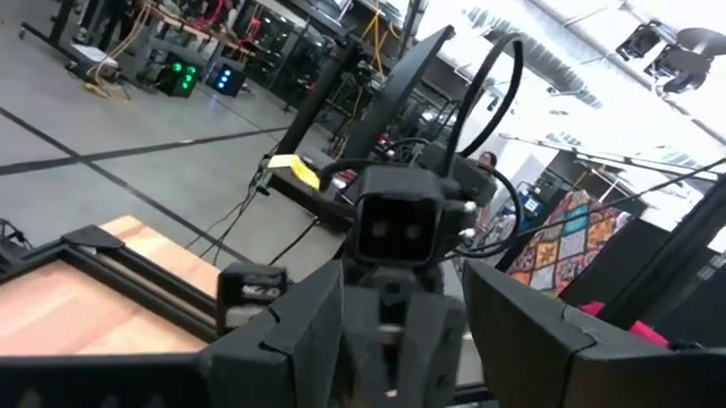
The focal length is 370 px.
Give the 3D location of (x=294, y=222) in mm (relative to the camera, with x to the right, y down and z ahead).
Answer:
(-654, 135, 3364)

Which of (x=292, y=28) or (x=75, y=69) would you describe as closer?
(x=75, y=69)

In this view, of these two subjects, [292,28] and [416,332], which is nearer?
[416,332]

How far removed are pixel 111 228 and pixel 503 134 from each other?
5.10 m

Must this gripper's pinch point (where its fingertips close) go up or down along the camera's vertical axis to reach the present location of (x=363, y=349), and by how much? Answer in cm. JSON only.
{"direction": "down", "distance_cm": 4.1}

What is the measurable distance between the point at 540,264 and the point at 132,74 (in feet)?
15.90

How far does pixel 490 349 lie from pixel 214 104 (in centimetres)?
574.8

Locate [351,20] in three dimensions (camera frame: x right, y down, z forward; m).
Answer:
(-0.198, -2.508, 4.897)

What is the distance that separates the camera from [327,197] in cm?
103.1

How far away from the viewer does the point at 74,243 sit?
53.2 centimetres

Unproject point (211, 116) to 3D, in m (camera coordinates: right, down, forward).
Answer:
(-1.989, -1.184, 4.715)

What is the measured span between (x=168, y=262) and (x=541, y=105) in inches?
201.35

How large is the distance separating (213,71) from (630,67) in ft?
17.03

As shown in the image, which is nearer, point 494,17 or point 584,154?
point 494,17

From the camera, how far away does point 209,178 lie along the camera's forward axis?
3118 millimetres

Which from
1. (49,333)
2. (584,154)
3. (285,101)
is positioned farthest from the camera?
(285,101)

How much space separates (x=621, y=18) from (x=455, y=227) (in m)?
4.22

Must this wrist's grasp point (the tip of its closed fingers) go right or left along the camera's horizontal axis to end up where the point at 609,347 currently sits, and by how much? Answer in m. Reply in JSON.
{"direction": "right", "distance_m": 0.029}

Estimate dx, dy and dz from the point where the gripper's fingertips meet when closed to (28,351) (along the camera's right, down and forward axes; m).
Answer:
(-0.376, 0.138, 0.286)

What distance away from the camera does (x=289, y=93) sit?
5376mm

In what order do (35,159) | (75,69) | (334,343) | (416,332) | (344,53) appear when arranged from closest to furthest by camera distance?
(334,343)
(416,332)
(344,53)
(35,159)
(75,69)

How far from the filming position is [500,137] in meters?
5.06

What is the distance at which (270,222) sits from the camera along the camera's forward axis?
3.08m

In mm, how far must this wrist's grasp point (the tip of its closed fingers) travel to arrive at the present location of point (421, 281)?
96

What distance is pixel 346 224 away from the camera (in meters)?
1.03

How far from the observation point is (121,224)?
2.158 ft

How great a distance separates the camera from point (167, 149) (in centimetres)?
313.9
